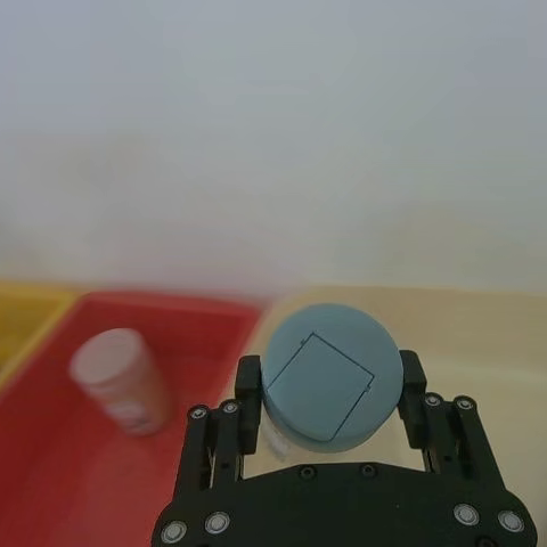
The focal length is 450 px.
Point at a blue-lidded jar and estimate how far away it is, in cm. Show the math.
Location: (328, 391)
Edges: (279, 426), (380, 325)
Span in pixels = √((380 - 279)² + (426 - 325)²) = 143 px
True span ≈ 5.0 cm
Depth = focal length · true span / span in pixels = 450 · 5.0 / 143 = 15.7 cm
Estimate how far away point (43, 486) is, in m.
0.345
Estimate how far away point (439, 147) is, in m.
0.253
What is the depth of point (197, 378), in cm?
39.9
